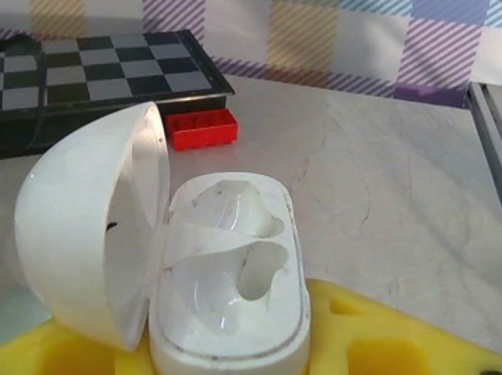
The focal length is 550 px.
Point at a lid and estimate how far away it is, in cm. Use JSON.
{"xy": [92, 202], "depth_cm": 6.2}
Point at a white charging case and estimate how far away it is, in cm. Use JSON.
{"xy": [206, 264], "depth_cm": 7.5}
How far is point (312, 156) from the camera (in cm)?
52.6
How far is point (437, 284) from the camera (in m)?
0.389
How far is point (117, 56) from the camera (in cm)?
60.8
